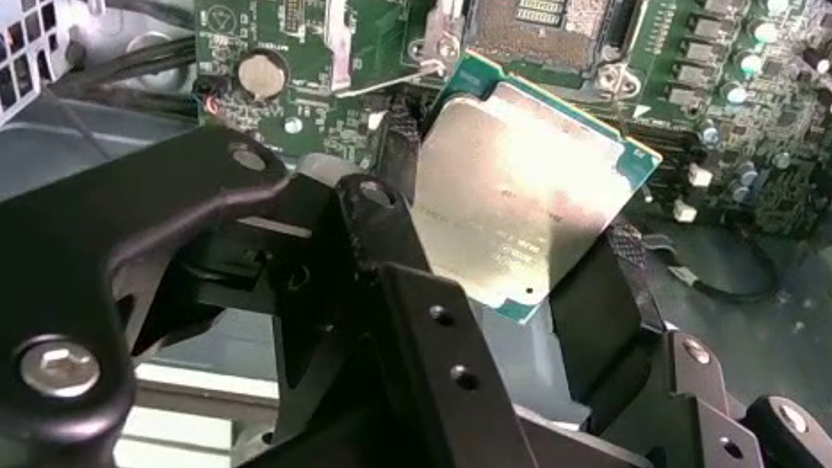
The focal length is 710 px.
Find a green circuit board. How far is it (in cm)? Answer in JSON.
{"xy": [722, 50], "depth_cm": 30.0}
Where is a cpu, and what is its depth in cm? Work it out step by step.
Pixel: (519, 185)
Endpoints: (419, 144), (593, 241)
Span in pixels = sqrt((593 - 419)^2 + (241 - 144)^2) = 199 px
Real span ≈ 4.3 cm
Distance from the camera = focal length * real span / span in pixels = 710 * 4.3 / 199 = 15.3 cm
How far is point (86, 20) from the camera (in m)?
0.319
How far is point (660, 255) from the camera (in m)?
0.333
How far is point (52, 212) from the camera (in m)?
0.077
